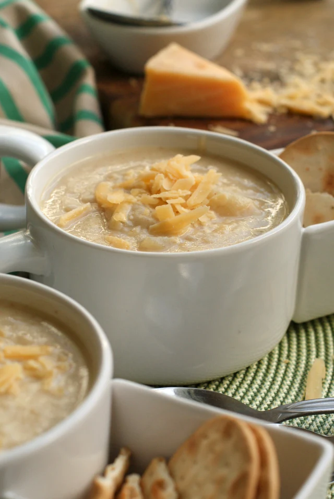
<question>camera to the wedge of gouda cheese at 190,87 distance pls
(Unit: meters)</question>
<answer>0.576 m</answer>
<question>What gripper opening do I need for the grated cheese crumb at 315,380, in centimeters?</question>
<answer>0.6 cm</answer>
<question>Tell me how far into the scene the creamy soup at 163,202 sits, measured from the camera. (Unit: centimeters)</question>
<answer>37.9 cm</answer>
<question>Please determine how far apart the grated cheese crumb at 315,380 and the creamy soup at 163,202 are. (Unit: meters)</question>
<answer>0.090 m</answer>
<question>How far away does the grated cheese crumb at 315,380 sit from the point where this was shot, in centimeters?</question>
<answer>37.4 cm</answer>
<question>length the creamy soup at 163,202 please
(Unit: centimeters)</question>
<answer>9.5 cm</answer>
